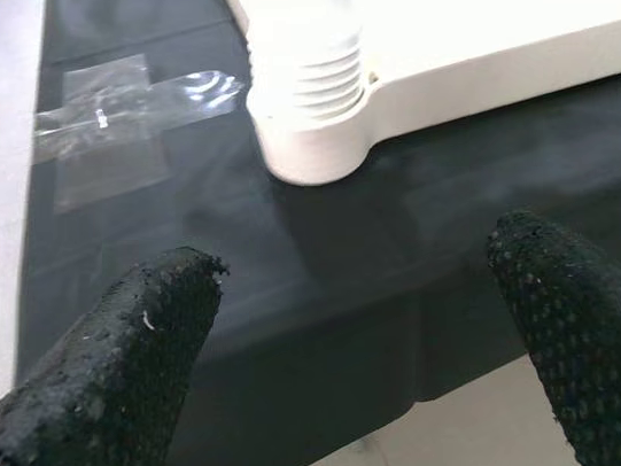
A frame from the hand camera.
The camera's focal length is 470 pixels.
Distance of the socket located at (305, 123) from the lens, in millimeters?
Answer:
193
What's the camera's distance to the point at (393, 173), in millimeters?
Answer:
225
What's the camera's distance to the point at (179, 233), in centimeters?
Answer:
21.5
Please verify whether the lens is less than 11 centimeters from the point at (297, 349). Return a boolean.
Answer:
false
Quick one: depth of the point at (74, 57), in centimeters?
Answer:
34.6
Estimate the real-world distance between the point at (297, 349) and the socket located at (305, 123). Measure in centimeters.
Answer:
9.2
